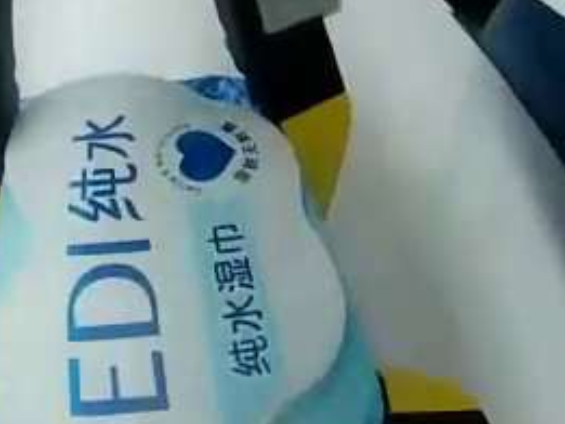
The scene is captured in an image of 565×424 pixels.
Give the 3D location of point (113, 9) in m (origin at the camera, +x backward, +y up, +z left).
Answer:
(-0.264, 0.134, 0.107)

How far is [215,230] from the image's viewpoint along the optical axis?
3.61 inches

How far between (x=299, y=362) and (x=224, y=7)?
0.258 feet

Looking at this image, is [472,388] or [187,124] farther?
[472,388]

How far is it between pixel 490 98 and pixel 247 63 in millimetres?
195

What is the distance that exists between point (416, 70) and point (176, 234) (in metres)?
0.209

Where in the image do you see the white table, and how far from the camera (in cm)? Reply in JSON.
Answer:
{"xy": [472, 236], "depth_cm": 19.3}

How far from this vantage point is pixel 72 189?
0.298ft

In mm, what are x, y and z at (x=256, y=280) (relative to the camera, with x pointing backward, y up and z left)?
(-87, -13, 5)

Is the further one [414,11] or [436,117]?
[414,11]

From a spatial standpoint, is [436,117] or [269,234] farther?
[436,117]

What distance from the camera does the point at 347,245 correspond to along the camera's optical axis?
185mm

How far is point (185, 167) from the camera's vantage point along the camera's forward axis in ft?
0.327

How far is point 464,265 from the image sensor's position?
0.606 feet

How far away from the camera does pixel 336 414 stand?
0.263 ft

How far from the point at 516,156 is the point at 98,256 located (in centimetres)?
21.6

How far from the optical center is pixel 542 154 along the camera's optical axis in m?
0.224

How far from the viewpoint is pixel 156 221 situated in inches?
3.55
